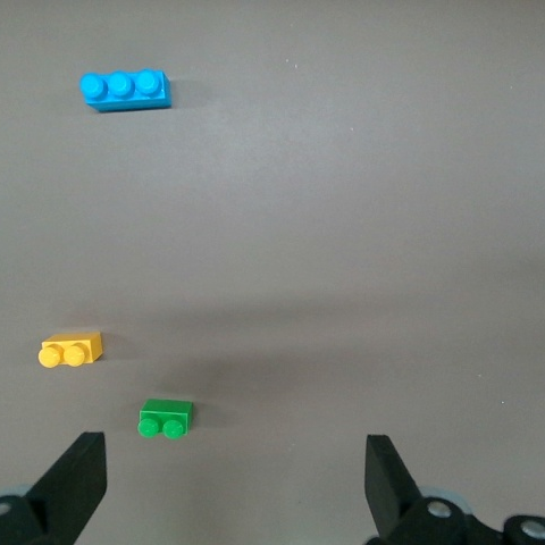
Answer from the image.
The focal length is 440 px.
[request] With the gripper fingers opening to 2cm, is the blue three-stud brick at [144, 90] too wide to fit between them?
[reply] Yes
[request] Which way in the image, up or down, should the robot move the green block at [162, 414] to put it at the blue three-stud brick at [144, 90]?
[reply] Up
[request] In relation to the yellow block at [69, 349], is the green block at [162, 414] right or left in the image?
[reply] Right
